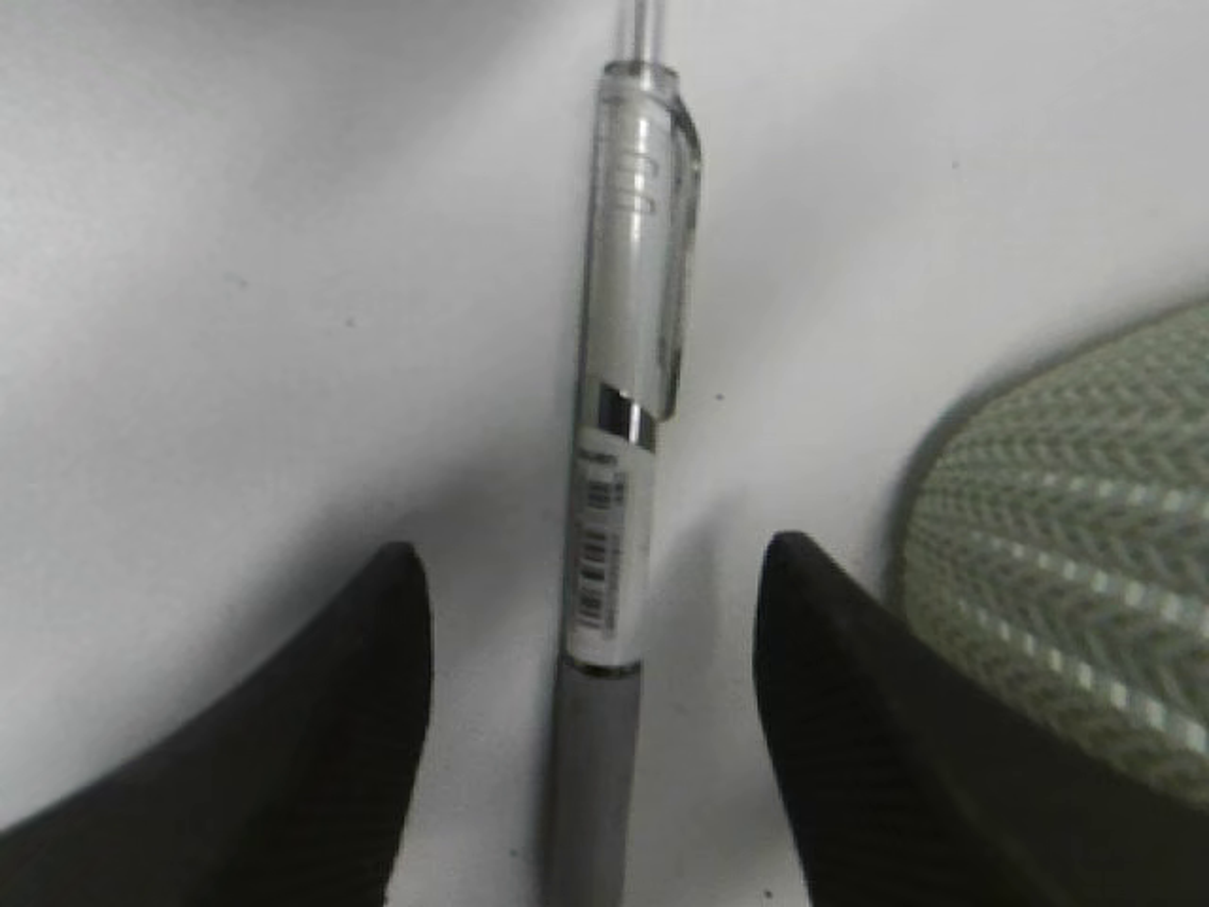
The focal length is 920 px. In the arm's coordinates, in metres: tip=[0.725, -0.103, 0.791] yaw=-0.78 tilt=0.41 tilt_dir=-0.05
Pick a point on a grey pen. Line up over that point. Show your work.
Grey pen: at (626, 492)
Spot straight below the gripper: (575, 587)
Error right in the picture ≈ 0.006 m
Error up in the picture ≈ 0.013 m
Picture right, in the arm's axes = (cos(yaw), sin(yaw)) = (cos(-0.78), sin(-0.78)) = (0.711, -0.703)
Picture up, in the arm's axes = (-sin(yaw), cos(yaw)) = (0.703, 0.711)
Move = error right * picture right + error up * picture up = 0.006 * (0.711, -0.703) + 0.013 * (0.703, 0.711) = (0.013, 0.005) m
Target = tip + move = (0.725, -0.103) + (0.013, 0.005) = (0.738, -0.098) m
Length of the move = sqrt(0.013^2 + 0.005^2) = 0.014 m
Lined up to begin with (within 0.02 m)? 0.014 < 0.02, so yes
